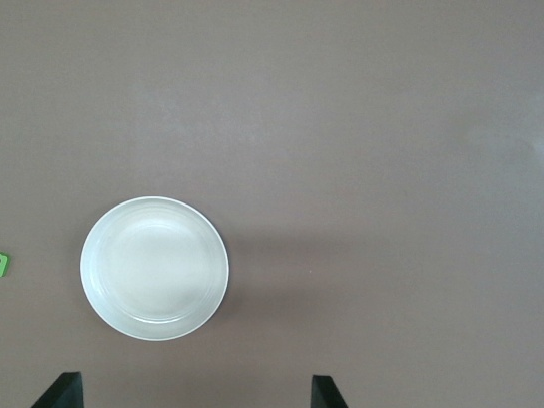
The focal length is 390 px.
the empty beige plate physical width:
19.8 cm
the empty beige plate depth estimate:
54.1 cm
